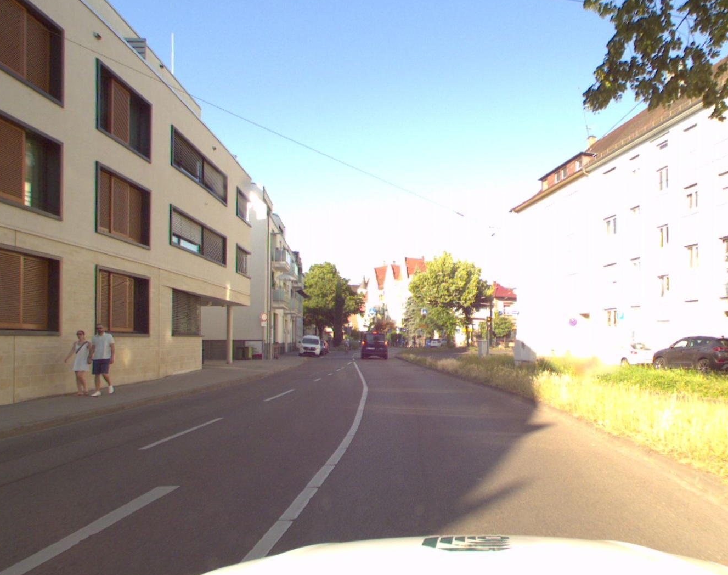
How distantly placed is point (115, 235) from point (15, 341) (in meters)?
5.25

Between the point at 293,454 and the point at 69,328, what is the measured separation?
36.5ft

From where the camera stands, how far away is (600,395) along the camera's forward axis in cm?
989

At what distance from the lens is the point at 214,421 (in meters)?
11.0

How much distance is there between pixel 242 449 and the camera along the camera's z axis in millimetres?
7990

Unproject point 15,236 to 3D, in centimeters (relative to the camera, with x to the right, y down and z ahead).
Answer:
(-797, -110, 1443)

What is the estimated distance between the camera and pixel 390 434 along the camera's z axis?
8.49 meters

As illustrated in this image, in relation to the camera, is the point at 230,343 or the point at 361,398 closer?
the point at 361,398

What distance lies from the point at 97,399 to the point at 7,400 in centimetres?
179

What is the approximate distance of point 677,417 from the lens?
6.69 metres

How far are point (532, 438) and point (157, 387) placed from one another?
46.6 ft

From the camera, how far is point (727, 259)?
23.7m

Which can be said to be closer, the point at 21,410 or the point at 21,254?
the point at 21,410

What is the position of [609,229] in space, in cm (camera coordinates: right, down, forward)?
(1666, -391, 3394)

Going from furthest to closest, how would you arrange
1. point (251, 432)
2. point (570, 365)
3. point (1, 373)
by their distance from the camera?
point (570, 365)
point (1, 373)
point (251, 432)

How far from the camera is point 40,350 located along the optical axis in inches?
589

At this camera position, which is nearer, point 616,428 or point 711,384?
point 616,428

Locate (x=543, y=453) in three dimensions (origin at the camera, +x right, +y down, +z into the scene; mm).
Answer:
(2322, 2105, 6402)

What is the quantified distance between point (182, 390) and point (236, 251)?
13688 mm

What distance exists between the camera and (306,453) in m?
7.31

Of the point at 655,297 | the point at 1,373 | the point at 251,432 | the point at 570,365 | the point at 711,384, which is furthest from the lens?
the point at 655,297

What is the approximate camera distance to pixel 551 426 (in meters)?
8.30

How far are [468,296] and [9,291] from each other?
53.2 m
